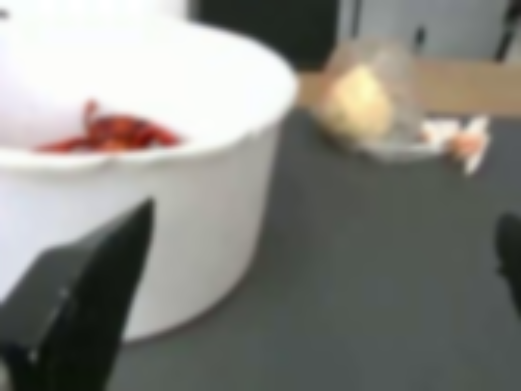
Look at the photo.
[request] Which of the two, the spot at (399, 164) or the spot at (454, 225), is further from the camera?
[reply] The spot at (399, 164).
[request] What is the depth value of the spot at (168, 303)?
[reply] 0.230 m.
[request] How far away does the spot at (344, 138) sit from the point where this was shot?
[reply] 0.432 m.
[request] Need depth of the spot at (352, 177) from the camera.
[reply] 0.406 m.
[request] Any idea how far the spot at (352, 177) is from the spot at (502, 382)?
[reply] 0.199 m.
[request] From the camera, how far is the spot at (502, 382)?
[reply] 0.236 m.
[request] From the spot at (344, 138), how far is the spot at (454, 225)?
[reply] 0.124 m.
